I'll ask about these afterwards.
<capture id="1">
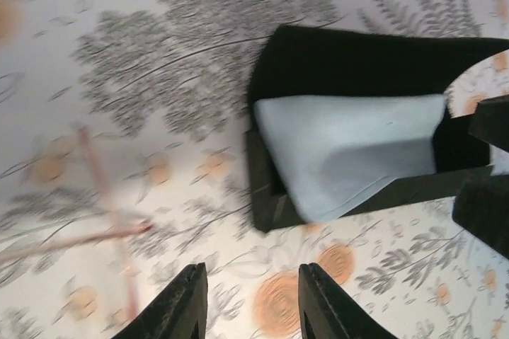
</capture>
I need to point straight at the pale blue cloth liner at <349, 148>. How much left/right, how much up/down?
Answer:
Roughly 5.7 cm right and 0.7 cm up.
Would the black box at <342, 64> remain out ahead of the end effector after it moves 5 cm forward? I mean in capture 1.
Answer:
yes
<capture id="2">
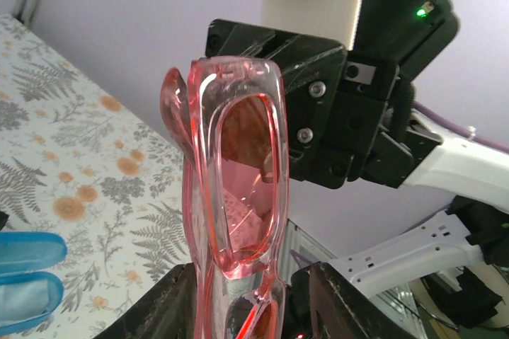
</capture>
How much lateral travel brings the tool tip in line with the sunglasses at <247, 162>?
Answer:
It comes to 0.2 cm left.
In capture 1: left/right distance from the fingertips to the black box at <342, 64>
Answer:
Close to 4.4 cm right.
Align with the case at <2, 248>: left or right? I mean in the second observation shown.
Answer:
For the case at <2, 248>, it's left.
